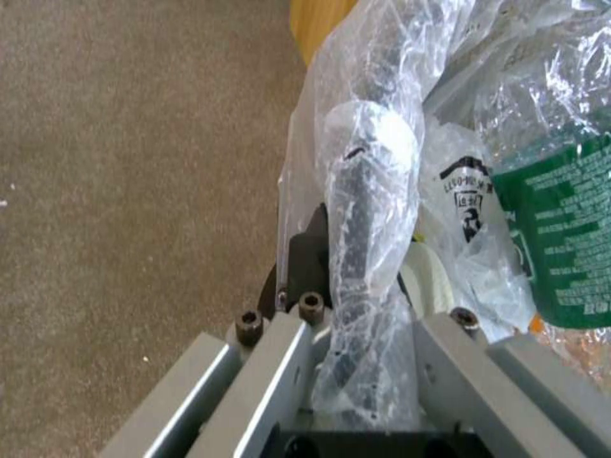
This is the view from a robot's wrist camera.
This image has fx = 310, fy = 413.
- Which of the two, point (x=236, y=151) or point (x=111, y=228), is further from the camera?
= point (x=236, y=151)
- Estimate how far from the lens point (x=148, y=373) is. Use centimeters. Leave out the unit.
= 36.1
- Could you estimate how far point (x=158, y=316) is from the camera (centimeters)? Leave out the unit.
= 38.8
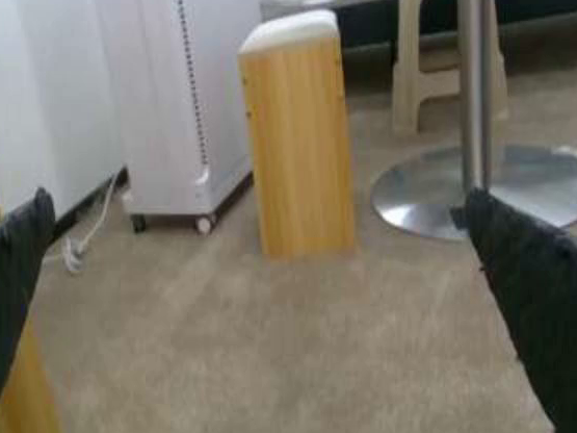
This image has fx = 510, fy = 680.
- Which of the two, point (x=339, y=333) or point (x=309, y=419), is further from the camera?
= point (x=339, y=333)
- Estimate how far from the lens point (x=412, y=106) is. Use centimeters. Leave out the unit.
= 179.8
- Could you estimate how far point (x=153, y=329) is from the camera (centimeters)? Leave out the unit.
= 109.4
